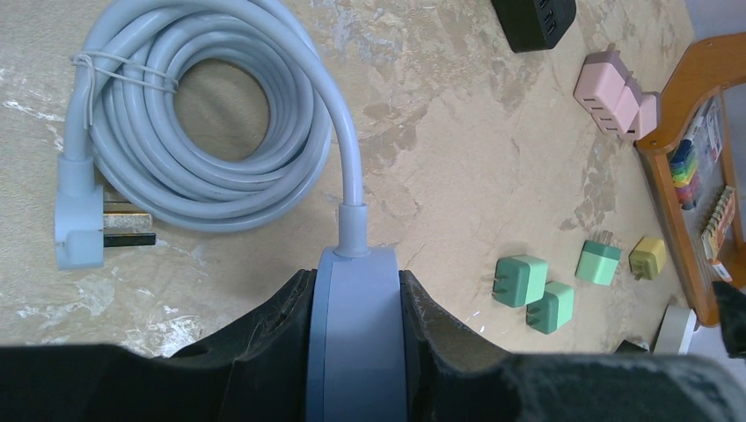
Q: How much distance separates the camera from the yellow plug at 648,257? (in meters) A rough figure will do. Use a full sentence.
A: The yellow plug at 648,257 lies at roughly 0.49 m from the camera.
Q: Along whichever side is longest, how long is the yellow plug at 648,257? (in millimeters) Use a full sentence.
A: A ruler laid along the yellow plug at 648,257 would read about 60 mm.
